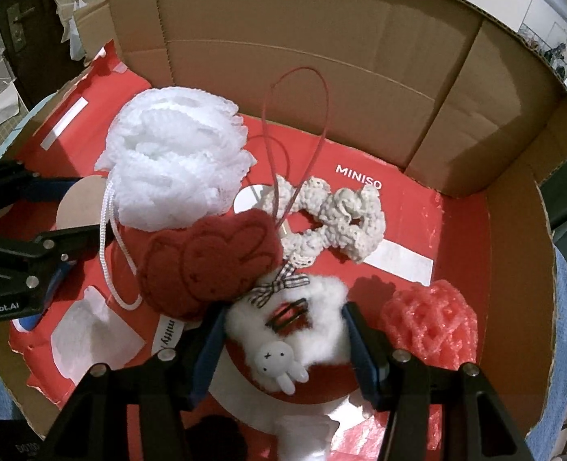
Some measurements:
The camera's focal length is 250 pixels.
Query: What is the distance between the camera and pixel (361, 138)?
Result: Depth: 169 mm.
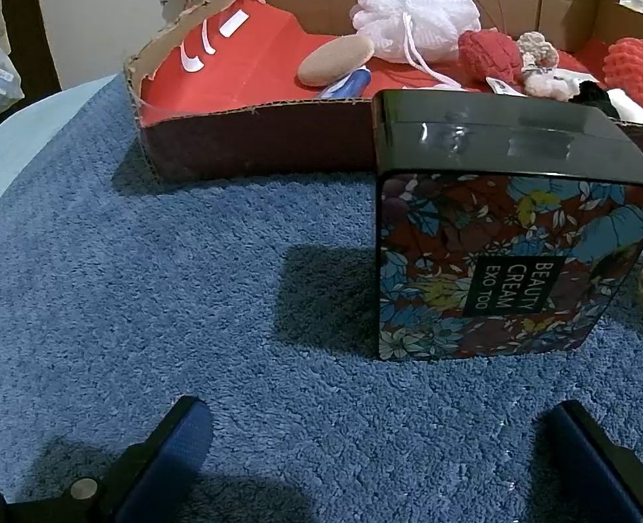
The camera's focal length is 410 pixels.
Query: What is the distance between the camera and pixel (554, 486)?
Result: Depth: 81 mm.
